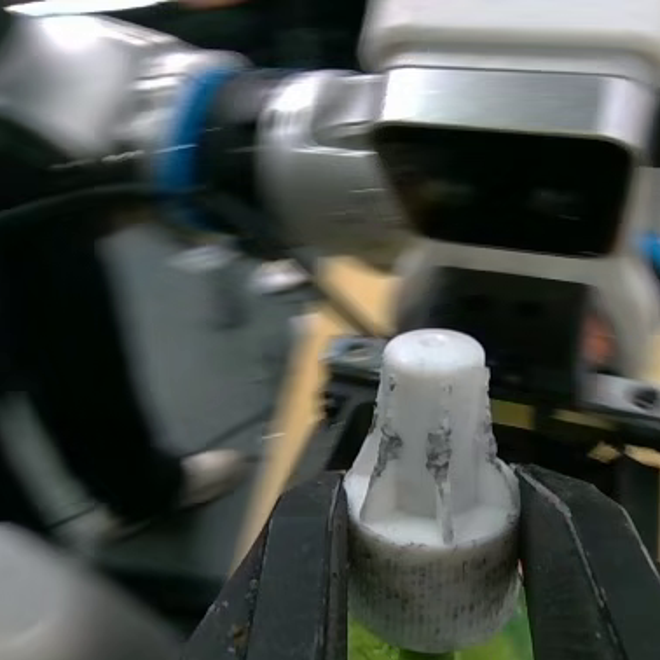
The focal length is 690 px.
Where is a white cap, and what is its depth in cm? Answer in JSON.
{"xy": [430, 488], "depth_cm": 8.8}
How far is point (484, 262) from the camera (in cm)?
14.4
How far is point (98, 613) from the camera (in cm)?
42.3
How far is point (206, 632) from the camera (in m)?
0.07
